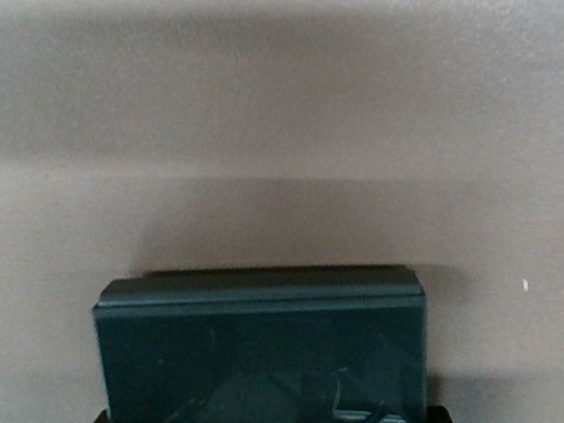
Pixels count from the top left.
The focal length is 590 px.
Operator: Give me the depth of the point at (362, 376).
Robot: about 0.124 m
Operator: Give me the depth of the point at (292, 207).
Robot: about 0.133 m
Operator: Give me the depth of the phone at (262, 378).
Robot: about 0.125 m
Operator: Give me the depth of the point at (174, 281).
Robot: about 0.133 m
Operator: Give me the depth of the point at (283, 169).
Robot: about 0.130 m
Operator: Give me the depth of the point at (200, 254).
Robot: about 0.140 m
